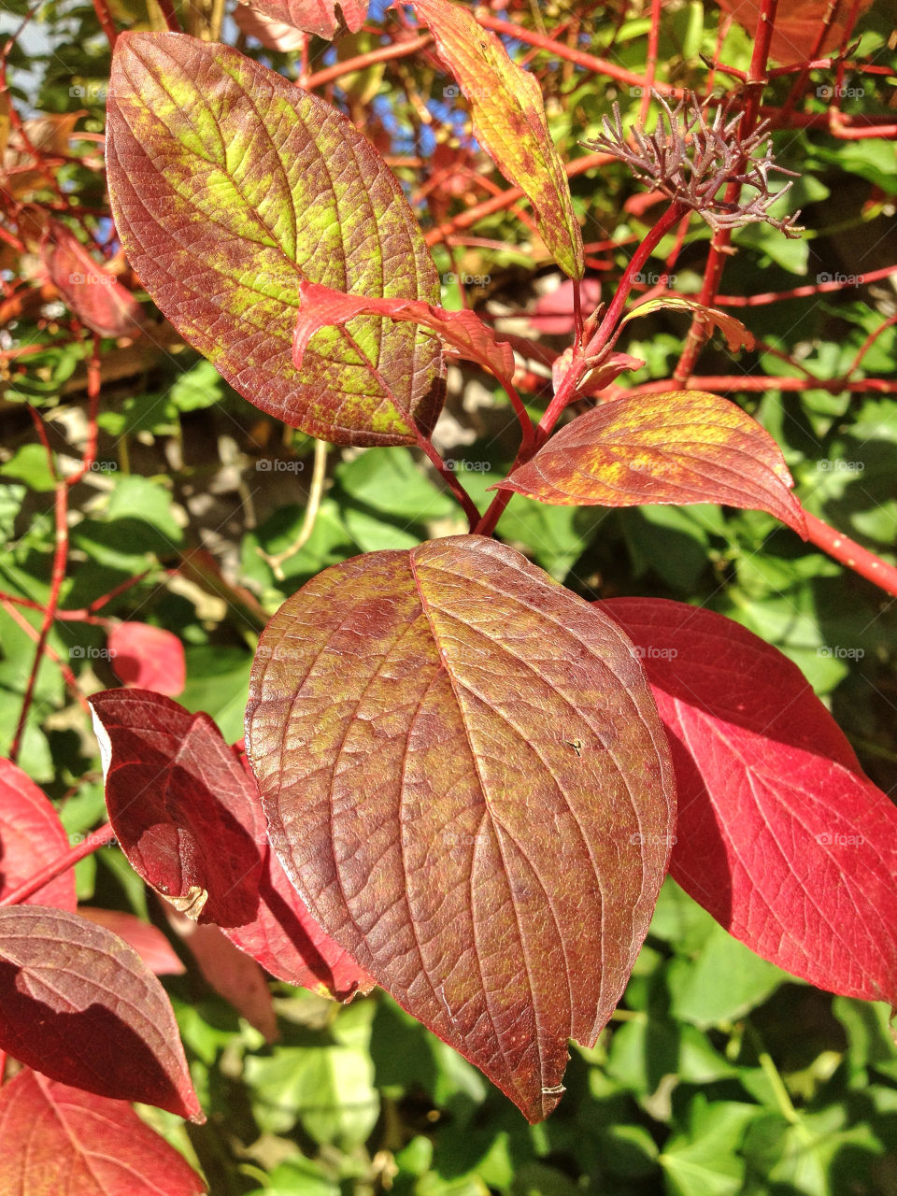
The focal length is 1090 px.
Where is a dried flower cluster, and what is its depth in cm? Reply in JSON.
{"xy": [703, 162], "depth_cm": 17.1}
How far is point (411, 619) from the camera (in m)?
0.172
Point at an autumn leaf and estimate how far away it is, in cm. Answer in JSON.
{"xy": [466, 794], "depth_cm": 15.3}
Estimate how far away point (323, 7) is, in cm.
23.4
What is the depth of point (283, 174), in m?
0.203
